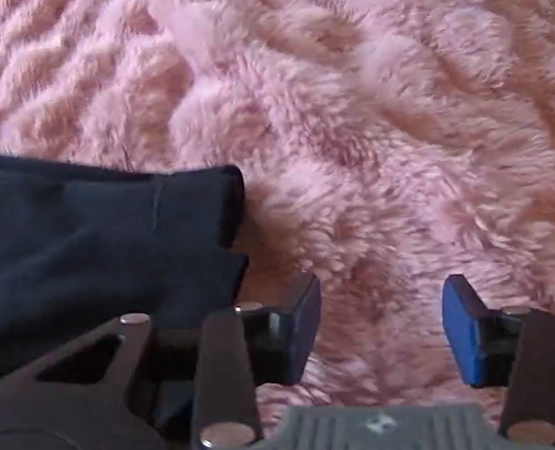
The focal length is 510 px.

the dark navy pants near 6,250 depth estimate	233 millimeters
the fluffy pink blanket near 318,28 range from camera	348 millimeters
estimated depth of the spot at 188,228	217 millimeters
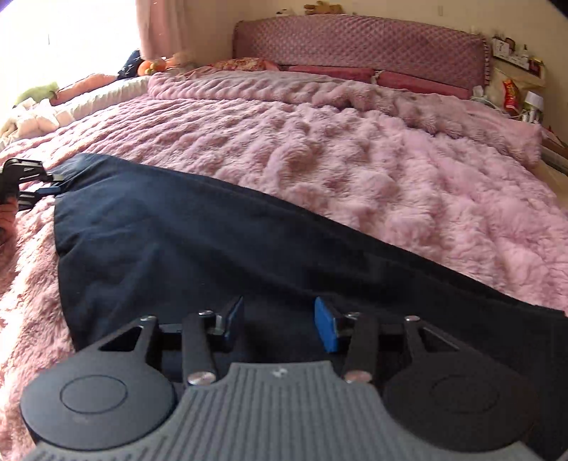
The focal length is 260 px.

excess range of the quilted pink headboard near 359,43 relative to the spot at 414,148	1068 millimeters
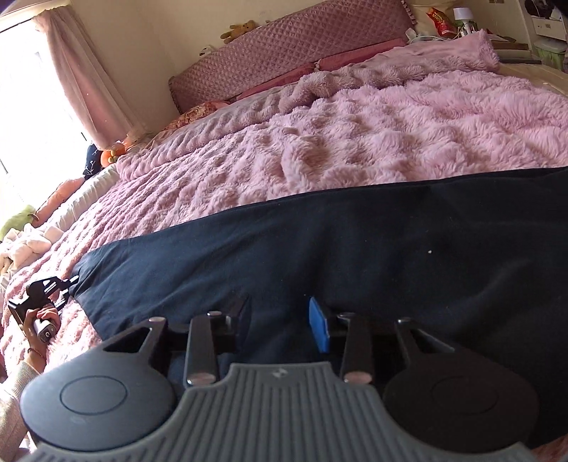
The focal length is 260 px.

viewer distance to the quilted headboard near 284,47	1597 millimeters
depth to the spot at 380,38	1317 millimeters
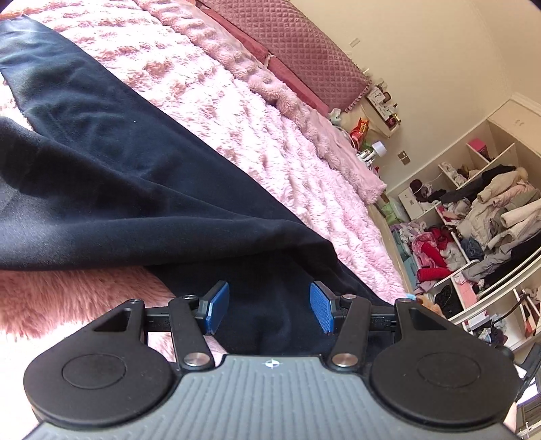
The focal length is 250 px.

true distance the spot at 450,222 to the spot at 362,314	2451 millimeters
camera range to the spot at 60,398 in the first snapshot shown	68 millimeters
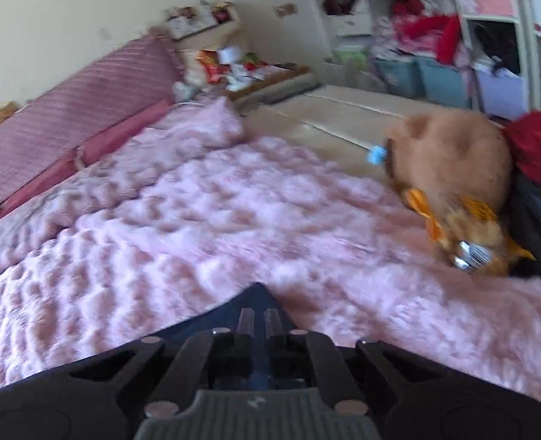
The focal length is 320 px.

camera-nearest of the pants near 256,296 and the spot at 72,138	the pants near 256,296
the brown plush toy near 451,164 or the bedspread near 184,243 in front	the brown plush toy
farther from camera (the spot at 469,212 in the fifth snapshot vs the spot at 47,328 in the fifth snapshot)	the spot at 47,328 in the fifth snapshot
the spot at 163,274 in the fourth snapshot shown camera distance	182 millimeters
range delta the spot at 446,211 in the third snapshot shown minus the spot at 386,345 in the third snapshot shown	80 millimeters
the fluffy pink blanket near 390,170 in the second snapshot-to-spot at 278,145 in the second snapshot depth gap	62 millimeters
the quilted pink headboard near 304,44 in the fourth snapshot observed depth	1674 millimeters
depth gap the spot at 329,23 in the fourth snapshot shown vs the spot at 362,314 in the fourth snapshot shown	1627 millimeters
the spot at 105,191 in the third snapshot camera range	1417 millimeters
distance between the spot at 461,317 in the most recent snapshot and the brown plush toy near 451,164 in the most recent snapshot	215 millimeters
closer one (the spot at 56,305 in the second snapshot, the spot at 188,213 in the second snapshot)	the spot at 56,305 in the second snapshot
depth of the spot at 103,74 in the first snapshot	361 millimeters
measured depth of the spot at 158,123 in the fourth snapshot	280 millimeters
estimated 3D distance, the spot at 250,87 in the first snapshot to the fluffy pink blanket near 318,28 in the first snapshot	97 millimeters
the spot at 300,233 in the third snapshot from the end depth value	216 millimeters
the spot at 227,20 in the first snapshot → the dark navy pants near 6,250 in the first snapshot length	188 millimeters
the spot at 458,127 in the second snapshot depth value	532 millimeters
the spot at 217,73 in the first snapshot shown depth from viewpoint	306 millimeters
